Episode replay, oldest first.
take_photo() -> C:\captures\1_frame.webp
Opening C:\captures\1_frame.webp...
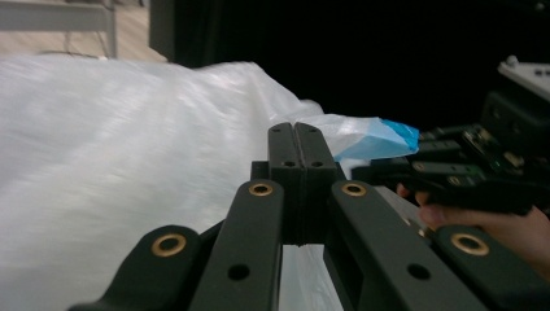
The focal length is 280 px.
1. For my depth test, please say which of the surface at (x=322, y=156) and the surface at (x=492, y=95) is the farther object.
The surface at (x=492, y=95)
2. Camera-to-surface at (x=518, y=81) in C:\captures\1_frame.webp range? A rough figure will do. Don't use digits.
Eighteen centimetres
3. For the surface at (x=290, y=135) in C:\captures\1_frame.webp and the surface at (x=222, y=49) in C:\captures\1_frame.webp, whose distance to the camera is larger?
The surface at (x=222, y=49) in C:\captures\1_frame.webp
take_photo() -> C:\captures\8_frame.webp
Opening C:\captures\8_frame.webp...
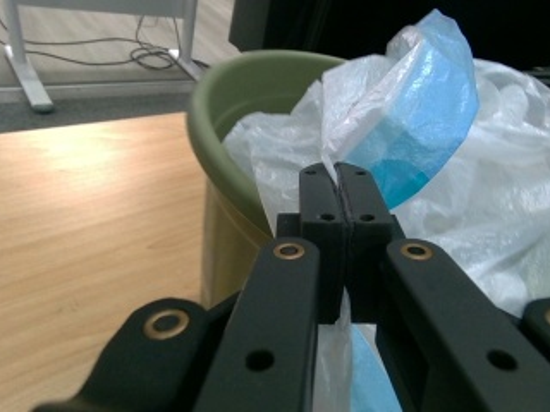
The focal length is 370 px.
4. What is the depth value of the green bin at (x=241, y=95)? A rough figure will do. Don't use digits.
Twenty-four centimetres
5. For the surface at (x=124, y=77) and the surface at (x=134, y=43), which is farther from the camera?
The surface at (x=134, y=43)
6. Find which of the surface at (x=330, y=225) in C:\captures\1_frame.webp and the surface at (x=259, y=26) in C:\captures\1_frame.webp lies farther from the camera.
The surface at (x=259, y=26) in C:\captures\1_frame.webp
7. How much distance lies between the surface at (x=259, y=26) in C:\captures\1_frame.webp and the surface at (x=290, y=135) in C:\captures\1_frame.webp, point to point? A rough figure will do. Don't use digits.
One hundred forty-eight centimetres
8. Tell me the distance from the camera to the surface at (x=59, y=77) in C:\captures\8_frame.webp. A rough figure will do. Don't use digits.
One hundred sixty-seven centimetres
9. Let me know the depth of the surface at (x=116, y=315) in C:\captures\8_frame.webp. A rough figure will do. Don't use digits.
Thirty centimetres
